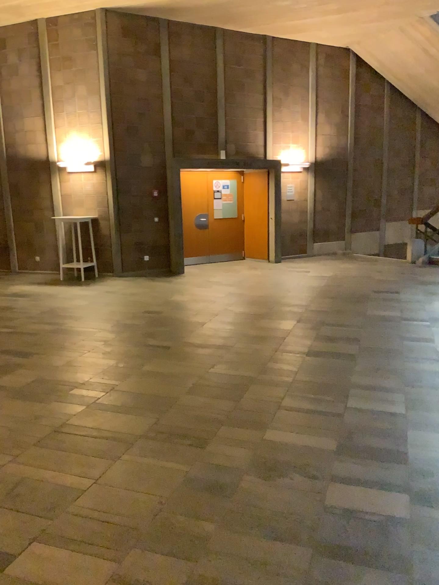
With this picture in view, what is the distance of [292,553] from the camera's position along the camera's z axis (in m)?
2.09

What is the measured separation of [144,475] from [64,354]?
2354 mm

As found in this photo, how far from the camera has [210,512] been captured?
7.77 feet

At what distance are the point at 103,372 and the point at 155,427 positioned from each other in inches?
46.3

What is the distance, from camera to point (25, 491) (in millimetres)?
2562

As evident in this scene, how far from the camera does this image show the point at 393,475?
8.66 ft

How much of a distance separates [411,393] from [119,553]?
8.17ft

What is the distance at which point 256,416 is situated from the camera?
3.39 m

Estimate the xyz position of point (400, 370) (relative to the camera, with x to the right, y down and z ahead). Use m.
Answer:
(1.55, 0.72, 4.17)

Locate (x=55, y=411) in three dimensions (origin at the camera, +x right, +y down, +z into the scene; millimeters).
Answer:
(-1178, 902, 3506)

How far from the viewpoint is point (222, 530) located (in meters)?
2.24

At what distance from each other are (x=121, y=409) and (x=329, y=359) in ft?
6.54

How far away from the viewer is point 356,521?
2275mm

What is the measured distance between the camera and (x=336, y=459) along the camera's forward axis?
282 cm

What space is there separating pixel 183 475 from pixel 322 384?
1631 millimetres

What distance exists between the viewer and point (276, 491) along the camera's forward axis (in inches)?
99.3

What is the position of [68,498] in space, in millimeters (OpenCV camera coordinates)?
(-767, 1085, 2490)
